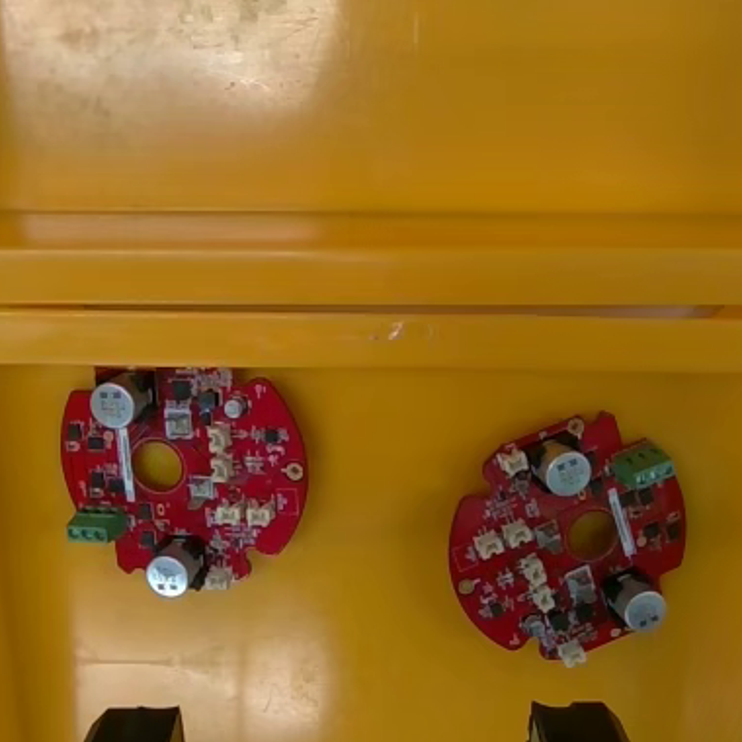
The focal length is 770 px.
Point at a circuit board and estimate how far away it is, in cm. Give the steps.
Position in the image: (516, 563)
Edge pixels: (492, 640), (634, 442)
Apparent span = √((634 − 492)² + (640 − 442)²) = 244 px
Physical span ≈ 8.9 cm
Depth = focal length × physical span / apparent span = 770 × 8.9 / 244 = 28.1 cm
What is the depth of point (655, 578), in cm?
28.7
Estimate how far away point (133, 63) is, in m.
0.24
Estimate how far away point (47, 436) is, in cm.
27.7
